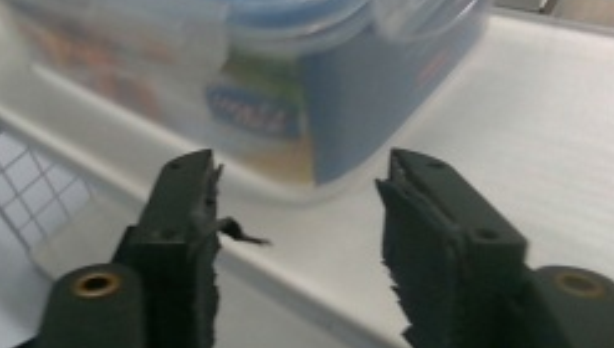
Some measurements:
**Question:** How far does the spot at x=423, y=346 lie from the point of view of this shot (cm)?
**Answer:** Looks like 8.8 centimetres.

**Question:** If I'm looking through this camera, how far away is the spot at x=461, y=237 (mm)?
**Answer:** I'd say 77 millimetres.

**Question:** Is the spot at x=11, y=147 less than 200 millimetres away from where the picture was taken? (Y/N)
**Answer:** N.

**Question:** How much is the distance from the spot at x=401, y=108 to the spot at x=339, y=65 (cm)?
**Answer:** Roughly 4.5 centimetres.

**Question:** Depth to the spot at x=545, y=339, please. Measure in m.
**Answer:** I'd estimate 0.067 metres.

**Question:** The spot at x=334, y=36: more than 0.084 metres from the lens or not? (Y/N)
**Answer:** Y.

